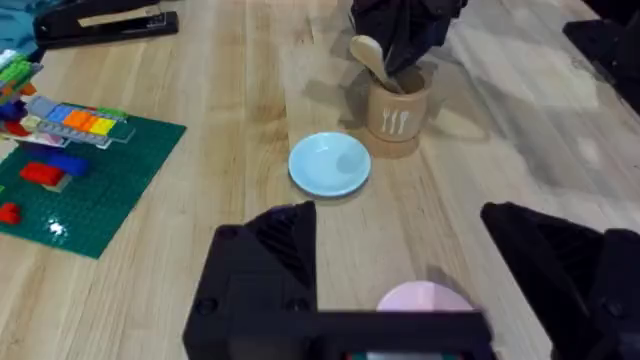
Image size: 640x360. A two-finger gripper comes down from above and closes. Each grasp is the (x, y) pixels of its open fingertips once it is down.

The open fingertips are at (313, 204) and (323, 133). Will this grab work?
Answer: No

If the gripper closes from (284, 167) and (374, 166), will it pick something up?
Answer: Yes

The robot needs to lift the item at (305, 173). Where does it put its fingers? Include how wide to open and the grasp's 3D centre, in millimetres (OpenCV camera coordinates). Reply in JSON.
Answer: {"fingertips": [[283, 167], [375, 167]], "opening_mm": 90, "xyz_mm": [12, -16, 359]}

